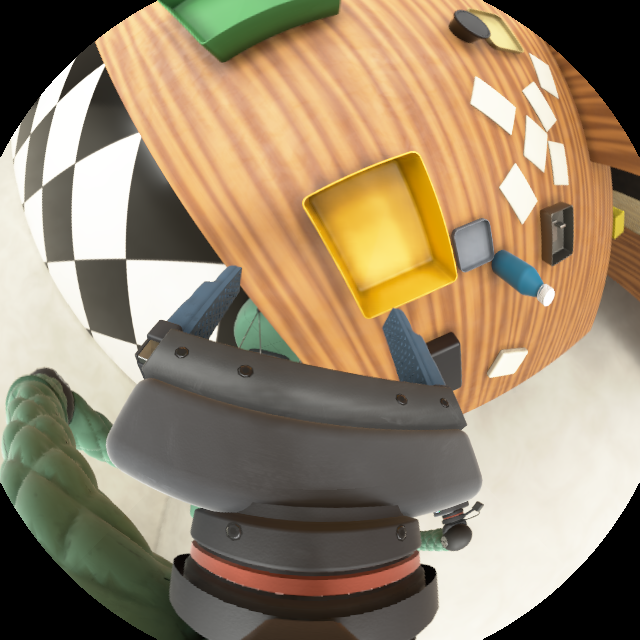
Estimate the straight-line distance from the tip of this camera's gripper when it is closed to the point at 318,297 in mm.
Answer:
301

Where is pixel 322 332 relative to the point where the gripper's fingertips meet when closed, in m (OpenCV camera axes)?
(0.008, 0.044, 0.353)

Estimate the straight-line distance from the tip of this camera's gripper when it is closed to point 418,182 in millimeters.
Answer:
275

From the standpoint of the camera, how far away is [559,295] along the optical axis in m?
0.409

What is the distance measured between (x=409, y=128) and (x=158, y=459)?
18.30 inches

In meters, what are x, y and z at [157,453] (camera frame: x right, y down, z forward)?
(-0.034, 0.028, 0.030)

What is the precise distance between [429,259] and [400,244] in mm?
73

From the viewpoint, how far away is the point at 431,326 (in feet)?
1.608

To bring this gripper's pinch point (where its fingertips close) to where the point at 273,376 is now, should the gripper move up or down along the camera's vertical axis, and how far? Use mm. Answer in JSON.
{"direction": "down", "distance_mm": 31}

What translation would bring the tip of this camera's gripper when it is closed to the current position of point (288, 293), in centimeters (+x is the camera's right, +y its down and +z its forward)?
(-6.4, -4.0, 29.5)

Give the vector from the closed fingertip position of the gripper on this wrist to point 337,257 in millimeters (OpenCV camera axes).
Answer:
(31, -86, 189)

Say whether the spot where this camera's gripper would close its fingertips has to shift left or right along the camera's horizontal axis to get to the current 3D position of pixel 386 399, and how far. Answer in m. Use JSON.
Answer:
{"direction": "right", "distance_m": 0.023}

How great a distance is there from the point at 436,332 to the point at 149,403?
575 millimetres

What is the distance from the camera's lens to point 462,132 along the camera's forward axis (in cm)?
23.2

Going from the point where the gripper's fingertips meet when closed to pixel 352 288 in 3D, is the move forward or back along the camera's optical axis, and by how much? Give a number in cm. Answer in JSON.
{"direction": "forward", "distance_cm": 19.7}

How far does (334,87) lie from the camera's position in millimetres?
211

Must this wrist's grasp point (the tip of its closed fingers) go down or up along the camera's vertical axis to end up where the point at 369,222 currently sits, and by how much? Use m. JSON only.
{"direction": "up", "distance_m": 0.161}

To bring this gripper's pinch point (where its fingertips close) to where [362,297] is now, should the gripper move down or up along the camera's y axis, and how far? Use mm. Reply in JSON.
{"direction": "up", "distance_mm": 29}

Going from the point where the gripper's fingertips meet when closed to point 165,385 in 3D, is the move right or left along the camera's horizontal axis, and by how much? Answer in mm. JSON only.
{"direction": "left", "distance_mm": 38}

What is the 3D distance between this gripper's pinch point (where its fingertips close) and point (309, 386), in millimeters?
98
